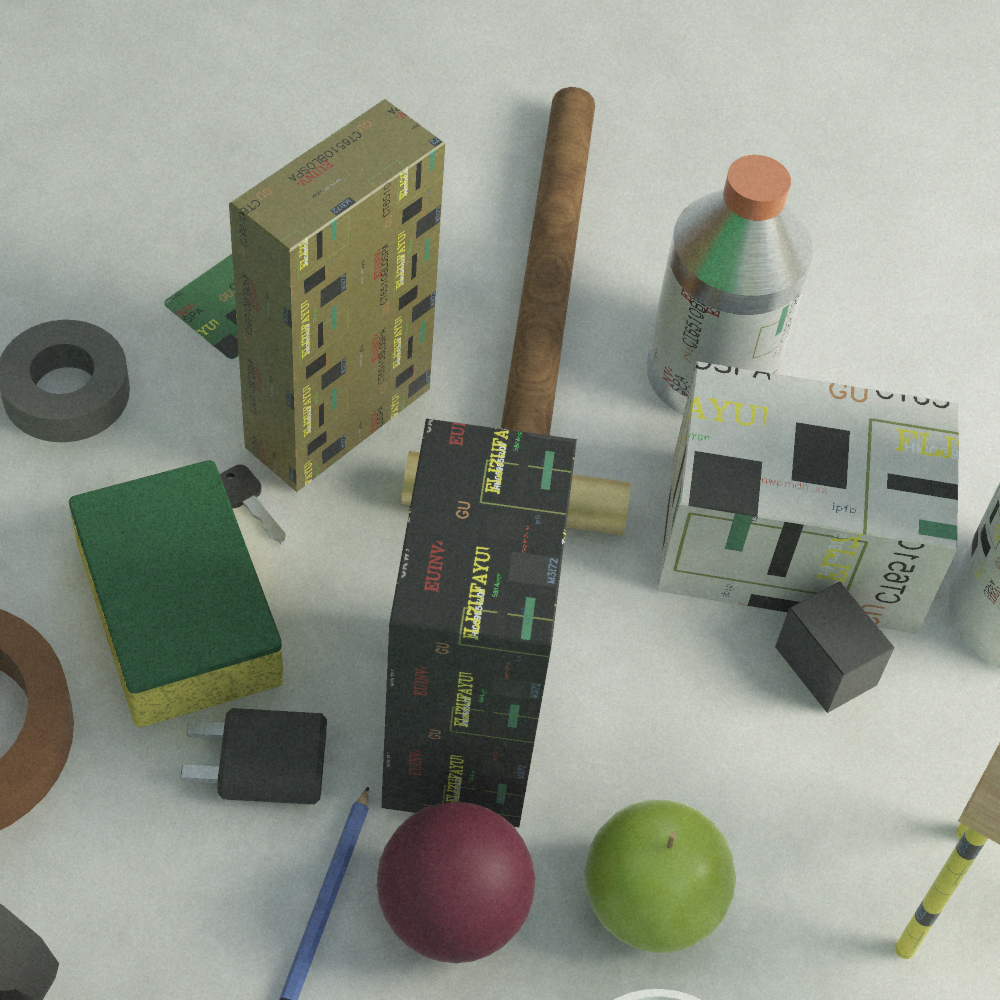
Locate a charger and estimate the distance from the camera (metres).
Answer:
(264, 756), 0.868 metres

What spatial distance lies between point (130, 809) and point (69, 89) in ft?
1.498

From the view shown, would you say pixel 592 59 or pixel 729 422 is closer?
pixel 729 422

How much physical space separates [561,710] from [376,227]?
239mm

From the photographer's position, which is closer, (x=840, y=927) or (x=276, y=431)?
(x=840, y=927)

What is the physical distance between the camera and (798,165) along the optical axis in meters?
1.125

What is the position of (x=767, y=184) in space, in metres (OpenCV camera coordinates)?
(0.125, -0.147, 0.913)

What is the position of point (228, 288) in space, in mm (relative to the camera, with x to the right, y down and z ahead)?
(-145, -113, 1042)

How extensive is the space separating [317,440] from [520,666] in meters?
0.236

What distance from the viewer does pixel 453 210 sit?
3.565 ft

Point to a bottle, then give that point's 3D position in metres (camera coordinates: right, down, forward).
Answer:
(730,280), at (0.110, -0.104, 0.930)

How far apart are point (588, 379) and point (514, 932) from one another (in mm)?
325

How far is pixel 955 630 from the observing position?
37.48 inches

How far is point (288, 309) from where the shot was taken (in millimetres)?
858

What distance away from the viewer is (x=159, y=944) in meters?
0.834

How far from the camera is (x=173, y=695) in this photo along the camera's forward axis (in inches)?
34.53

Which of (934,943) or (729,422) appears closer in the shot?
(934,943)

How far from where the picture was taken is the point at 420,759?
833 mm

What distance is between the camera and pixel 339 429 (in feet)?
3.161
